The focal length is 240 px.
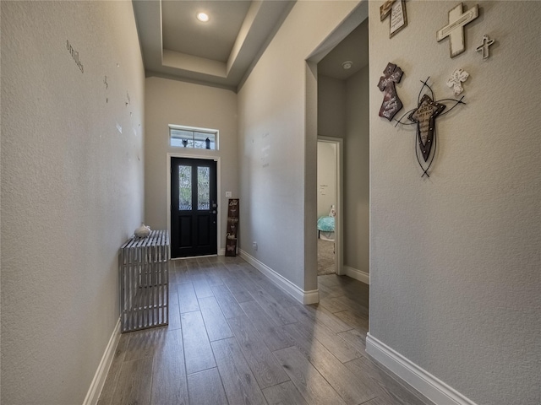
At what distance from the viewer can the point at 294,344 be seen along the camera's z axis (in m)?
1.86

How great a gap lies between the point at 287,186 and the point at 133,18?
2.75 meters

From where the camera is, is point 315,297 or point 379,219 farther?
point 315,297

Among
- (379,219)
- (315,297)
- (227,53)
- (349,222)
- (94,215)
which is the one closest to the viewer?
(94,215)

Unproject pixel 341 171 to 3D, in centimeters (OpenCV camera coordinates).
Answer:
(112, -48, 369)

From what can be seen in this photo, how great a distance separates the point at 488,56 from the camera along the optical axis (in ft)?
3.61

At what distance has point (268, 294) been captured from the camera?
112 inches

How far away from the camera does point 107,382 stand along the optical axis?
1473mm

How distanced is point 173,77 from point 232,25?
1640 mm

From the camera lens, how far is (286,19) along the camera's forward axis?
2.92 m

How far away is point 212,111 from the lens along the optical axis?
490 cm

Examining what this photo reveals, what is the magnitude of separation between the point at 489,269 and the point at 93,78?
2341 millimetres

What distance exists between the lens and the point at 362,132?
340cm

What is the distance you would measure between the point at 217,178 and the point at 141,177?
1.46m

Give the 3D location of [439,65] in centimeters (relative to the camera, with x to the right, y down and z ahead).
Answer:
(93, -76, 130)

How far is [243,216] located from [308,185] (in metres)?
2.35

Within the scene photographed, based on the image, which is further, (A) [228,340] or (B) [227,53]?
(B) [227,53]

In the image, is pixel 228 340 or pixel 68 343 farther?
pixel 228 340

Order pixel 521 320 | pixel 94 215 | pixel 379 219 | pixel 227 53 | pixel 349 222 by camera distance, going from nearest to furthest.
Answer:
1. pixel 521 320
2. pixel 94 215
3. pixel 379 219
4. pixel 349 222
5. pixel 227 53

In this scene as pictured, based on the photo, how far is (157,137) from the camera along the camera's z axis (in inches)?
177

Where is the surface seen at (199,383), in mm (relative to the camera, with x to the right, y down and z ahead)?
(-440, 1131, 1470)

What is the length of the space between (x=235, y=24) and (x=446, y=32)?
335 centimetres

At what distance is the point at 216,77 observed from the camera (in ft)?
15.3
